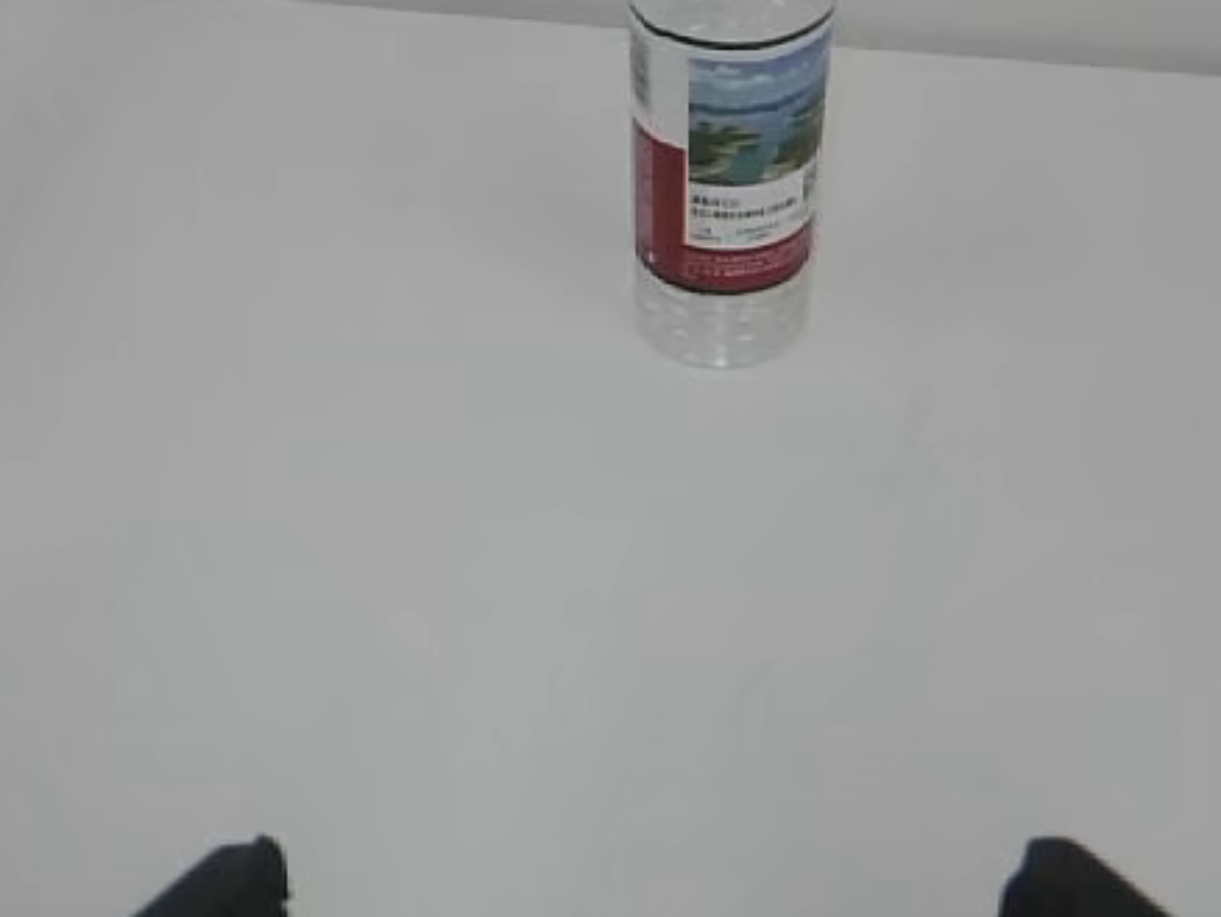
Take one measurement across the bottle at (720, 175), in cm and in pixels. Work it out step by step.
True size ≈ 5.8 cm
Endpoints: (634, 175), (815, 175)
Size in the image = 815 − 634 = 181 px
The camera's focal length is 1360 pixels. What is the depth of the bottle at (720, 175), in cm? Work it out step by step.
Depth = focal length × true size / size in the image = 1360 × 5.8 / 181 = 43.6 cm
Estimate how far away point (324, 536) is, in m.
0.442
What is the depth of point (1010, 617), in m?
0.420
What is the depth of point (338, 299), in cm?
51.5
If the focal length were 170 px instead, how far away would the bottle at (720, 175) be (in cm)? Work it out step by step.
Depth = focal length × true size / size in the image = 170 × 5.8 / 181 = 5.4 cm
